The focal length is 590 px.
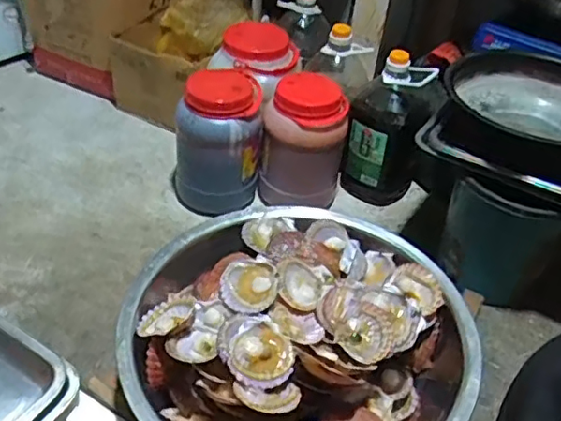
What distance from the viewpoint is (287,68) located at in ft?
4.461

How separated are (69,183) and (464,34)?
1.089 meters

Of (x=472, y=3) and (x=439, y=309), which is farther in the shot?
(x=472, y=3)

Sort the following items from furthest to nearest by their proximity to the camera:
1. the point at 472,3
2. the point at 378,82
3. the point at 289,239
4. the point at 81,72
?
the point at 81,72
the point at 472,3
the point at 378,82
the point at 289,239

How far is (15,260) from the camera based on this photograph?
1.171 m

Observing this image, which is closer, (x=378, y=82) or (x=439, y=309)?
(x=439, y=309)

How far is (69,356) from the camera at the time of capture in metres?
1.042

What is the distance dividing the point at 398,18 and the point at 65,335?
1181mm

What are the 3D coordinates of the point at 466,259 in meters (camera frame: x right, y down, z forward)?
(0.391, 0.102, 1.245)

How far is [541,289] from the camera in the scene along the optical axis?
126.0 centimetres

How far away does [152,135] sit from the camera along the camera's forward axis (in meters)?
1.512

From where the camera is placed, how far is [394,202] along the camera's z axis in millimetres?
1402

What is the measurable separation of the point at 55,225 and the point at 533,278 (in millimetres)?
1012

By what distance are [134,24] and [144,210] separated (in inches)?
22.71

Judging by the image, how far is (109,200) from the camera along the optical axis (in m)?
1.304

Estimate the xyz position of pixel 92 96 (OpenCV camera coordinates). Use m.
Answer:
(-0.526, -0.319, 1.655)

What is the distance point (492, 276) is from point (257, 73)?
666 mm

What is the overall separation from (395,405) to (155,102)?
1111mm

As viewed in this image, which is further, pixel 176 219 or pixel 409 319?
pixel 176 219

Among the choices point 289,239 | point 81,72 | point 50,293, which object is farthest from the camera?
point 81,72

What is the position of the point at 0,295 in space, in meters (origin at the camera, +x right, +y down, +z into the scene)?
(-0.523, 0.159, 1.108)

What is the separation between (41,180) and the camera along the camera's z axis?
1363mm

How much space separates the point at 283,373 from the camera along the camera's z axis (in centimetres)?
58.5
